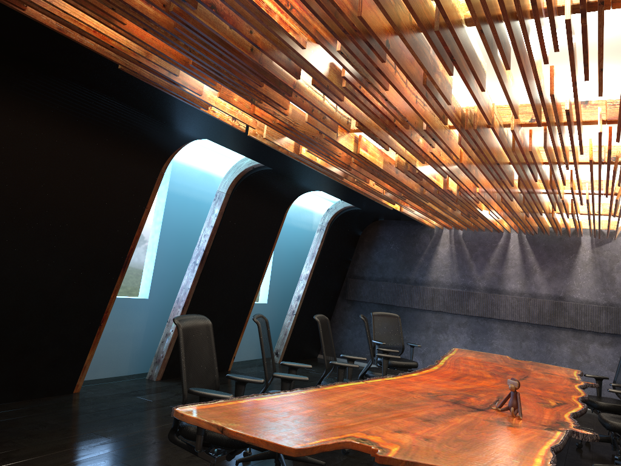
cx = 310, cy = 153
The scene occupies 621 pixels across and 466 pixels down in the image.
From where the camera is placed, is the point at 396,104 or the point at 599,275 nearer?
the point at 396,104

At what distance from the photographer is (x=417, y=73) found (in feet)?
11.9

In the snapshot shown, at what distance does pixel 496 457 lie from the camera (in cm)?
264

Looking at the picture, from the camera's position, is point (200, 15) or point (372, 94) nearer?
point (200, 15)

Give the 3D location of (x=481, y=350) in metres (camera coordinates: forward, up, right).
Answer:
(10.07, -3.73, 3.23)

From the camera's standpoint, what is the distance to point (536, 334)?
31.9 ft

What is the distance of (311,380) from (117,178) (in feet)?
16.2

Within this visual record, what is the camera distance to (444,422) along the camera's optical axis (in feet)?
10.7

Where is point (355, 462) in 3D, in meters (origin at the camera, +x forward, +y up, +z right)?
(4.91, -2.85, 0.41)

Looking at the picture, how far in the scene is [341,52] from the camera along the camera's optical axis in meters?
3.20

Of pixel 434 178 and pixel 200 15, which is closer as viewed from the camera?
pixel 200 15

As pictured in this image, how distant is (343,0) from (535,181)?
4052 mm

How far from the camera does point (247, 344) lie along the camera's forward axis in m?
10.1

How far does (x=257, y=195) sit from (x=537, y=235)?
5.58 metres

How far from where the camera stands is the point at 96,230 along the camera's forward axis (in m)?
5.87

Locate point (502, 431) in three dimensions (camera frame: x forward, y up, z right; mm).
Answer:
(3212, -1678, 1159)

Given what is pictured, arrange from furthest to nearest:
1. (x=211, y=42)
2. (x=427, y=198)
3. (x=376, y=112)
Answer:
(x=427, y=198)
(x=376, y=112)
(x=211, y=42)

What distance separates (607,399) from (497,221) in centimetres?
314

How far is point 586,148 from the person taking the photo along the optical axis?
219 inches

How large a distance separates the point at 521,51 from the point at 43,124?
4.25 meters

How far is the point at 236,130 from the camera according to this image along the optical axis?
224 inches

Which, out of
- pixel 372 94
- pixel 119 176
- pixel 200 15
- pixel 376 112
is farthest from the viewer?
pixel 119 176

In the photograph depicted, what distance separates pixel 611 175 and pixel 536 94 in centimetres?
495
